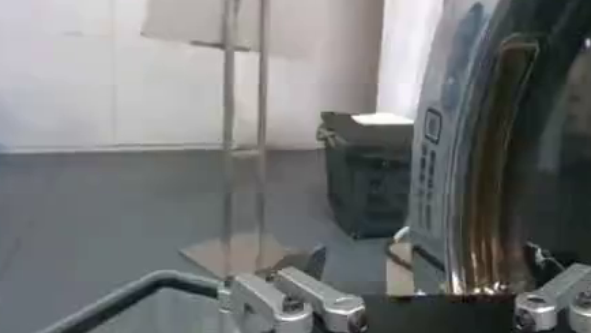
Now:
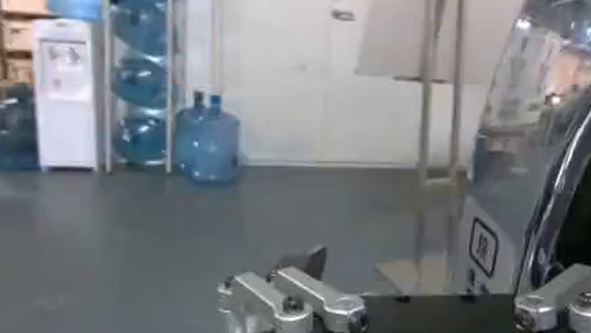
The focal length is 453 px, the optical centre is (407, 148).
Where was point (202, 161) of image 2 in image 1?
out of view
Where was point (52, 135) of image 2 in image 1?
out of view
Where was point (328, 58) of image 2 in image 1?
[114, 24]
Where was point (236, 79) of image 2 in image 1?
out of view
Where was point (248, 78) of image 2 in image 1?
out of view
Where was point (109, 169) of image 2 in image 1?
out of view
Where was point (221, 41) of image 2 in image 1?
out of view
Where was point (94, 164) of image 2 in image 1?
out of view
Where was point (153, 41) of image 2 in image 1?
out of view
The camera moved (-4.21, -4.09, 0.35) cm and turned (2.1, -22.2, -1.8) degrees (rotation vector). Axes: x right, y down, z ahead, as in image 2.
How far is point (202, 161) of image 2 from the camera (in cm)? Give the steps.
In image 1: out of view, so can't triangulate
Depth ≈ 259.3 cm
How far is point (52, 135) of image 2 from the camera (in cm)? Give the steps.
In image 1: out of view, so can't triangulate
Depth ≈ 257.9 cm
